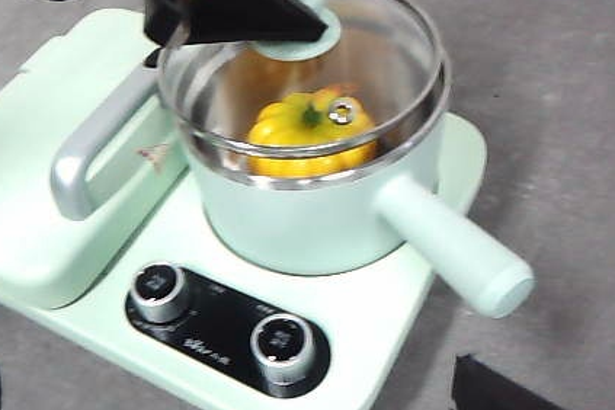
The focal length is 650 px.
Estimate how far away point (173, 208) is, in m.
0.447
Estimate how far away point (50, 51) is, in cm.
53.8
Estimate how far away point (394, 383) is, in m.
0.399
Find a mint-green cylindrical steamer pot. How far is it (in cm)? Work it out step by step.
Position in the image: (330, 224)
Edge pixels: (212, 225), (440, 135)
Size in the image = √((440 − 212)² + (225 − 135)²) = 245 px
Physical size ≈ 14.3 cm
Distance from the camera = focal length × physical size / size in the image = 650 × 14.3 / 245 = 37.9 cm
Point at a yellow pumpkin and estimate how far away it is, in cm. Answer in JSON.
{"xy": [317, 117], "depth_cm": 39.9}
